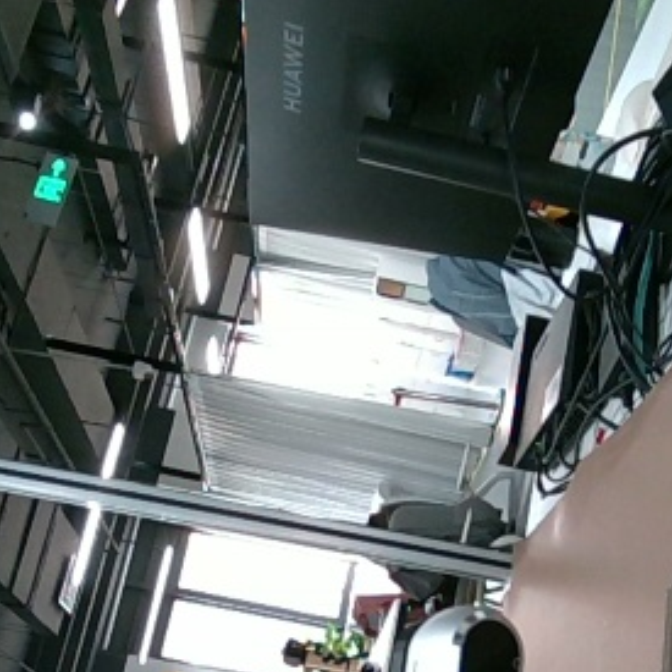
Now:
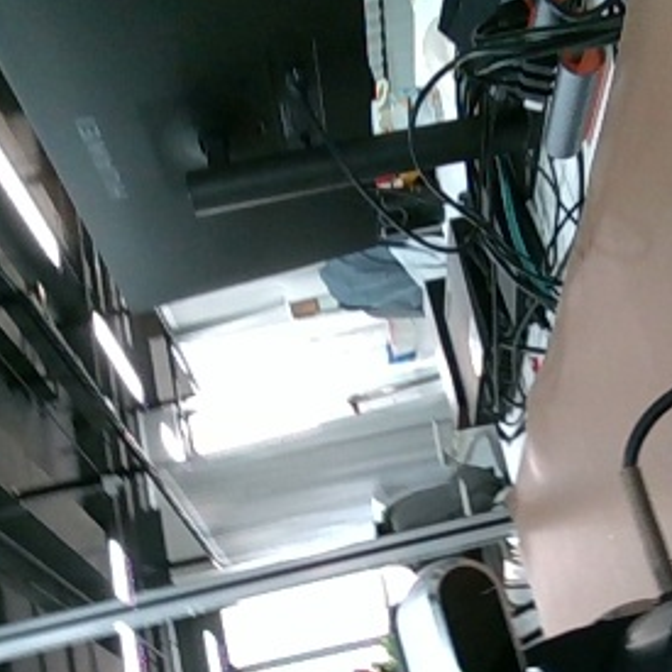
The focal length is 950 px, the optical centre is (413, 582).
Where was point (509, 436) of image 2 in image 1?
[546, 490]
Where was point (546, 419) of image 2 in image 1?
[590, 490]
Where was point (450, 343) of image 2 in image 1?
[527, 382]
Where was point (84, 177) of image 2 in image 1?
[268, 77]
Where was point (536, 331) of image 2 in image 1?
[616, 405]
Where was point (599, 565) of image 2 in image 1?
[582, 645]
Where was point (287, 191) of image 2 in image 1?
[449, 176]
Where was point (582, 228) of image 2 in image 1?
out of view
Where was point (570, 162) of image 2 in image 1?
out of view
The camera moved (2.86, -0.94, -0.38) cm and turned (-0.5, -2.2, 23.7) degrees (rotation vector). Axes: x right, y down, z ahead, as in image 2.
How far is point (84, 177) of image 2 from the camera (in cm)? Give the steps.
In image 1: (268, 77)
Lens distortion: small
Without the rotation = (268, 77) rotated by (0.5, 2.2, -23.7) degrees = (113, 164)
Disparity in x = 113 - 84 = 29 px
Pixels from centre = 113 - 413 = -300 px
Depth = (focal length · move right - pixels from centre · move ahead) / disparity = (950 · 2.86 - (-300) · (-0.38)) / 29 = (2717 - 114) / 29 = 2603 / 29 = 89.8 cm
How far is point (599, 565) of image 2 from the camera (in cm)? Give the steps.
In image 1: (582, 645)
Lens distortion: small
Without the rotation = (582, 645) rotated by (0.5, 2.2, -23.7) degrees = (628, 556)
Disparity in x = 628 - 599 = 29 px
Pixels from centre = 628 - 413 = 215 px
Depth = (focal length · move right - pixels from centre · move ahead) / disparity = (950 · 2.86 - 215 · (-0.38)) / 29 = (2717 - (-81.7)) / 29 = 2798.7 / 29 = 96.5 cm
